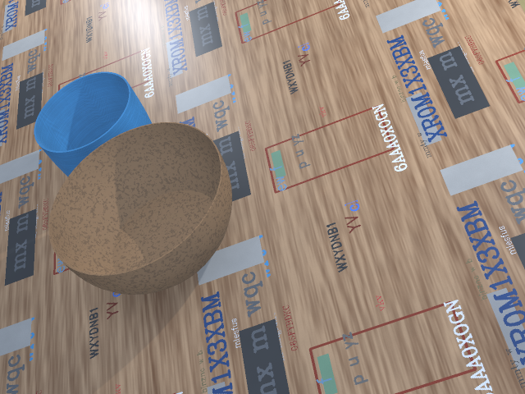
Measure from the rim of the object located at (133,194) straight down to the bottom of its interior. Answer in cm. 6.8
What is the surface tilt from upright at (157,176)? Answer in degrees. 35
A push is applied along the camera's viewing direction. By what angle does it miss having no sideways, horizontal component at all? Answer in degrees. 44
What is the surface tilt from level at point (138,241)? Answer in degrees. 0
